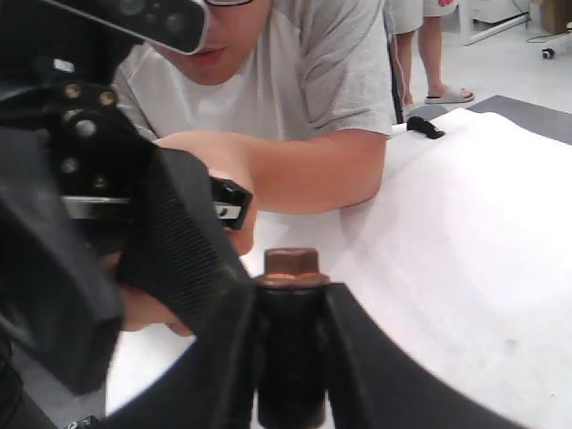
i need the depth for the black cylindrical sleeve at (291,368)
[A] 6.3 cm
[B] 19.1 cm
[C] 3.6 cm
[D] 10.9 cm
[D] 10.9 cm
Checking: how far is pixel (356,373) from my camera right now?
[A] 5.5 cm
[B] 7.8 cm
[B] 7.8 cm
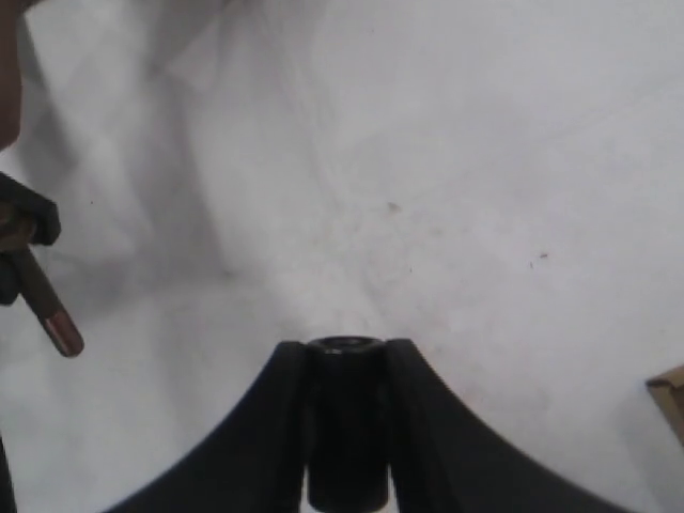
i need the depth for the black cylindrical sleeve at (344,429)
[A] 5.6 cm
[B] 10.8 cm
[B] 10.8 cm
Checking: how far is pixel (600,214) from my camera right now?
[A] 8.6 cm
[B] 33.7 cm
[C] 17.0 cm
[B] 33.7 cm
